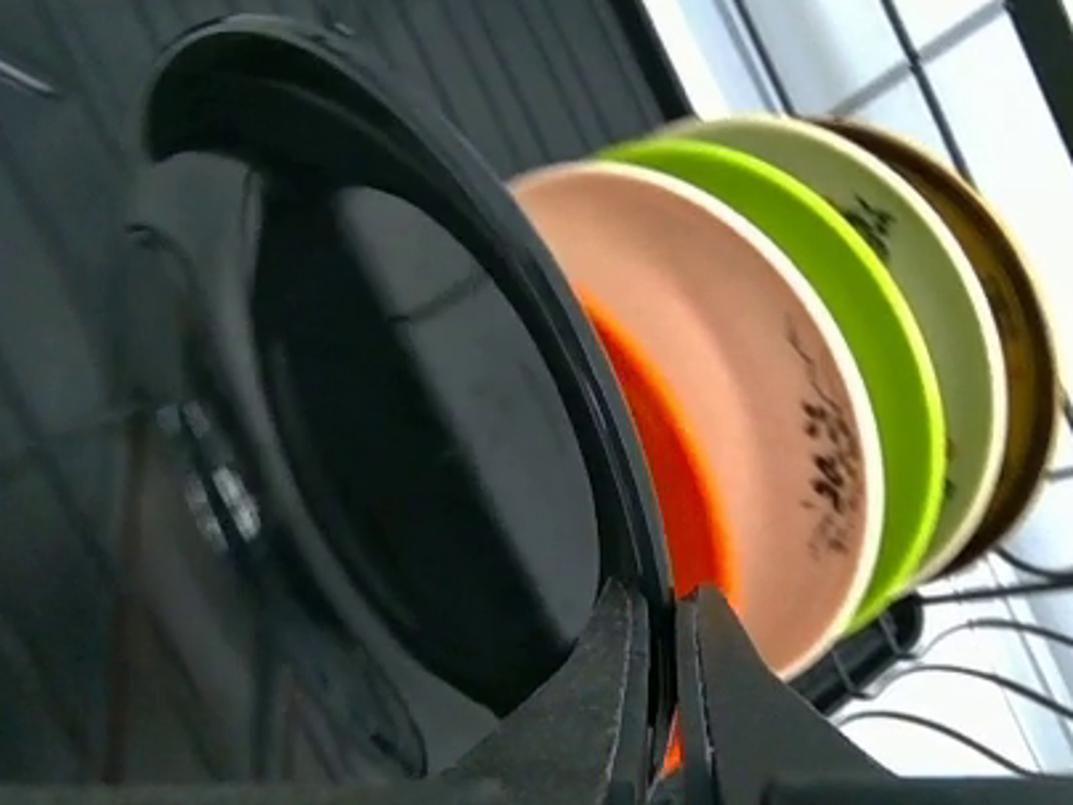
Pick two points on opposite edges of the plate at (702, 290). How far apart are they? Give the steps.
Actual span: about 12.2 cm
Edge pixels: (624, 165), (858, 603)
Apparent span = sqrt((858 - 624)^2 + (603 - 165)^2) = 497 px
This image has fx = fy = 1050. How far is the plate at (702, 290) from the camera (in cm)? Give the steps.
Depth = focal length * actual span / apparent span = 1050 * 12.2 / 497 = 25.8 cm
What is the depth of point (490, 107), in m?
0.366
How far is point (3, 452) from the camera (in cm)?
27.1
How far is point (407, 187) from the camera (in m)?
0.154
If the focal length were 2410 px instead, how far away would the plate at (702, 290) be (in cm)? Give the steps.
Depth = focal length * actual span / apparent span = 2410 * 12.2 / 497 = 59.2 cm
